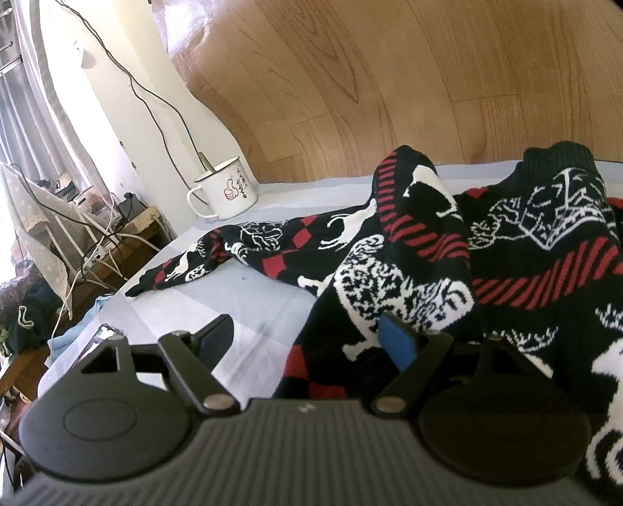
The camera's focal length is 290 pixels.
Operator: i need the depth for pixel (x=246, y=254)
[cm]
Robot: 27.2cm
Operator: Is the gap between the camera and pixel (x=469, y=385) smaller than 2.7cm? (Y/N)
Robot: N
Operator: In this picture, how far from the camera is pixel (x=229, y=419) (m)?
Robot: 0.053m
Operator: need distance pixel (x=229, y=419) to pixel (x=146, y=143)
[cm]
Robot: 69.2cm
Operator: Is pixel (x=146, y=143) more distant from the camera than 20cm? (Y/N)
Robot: Y
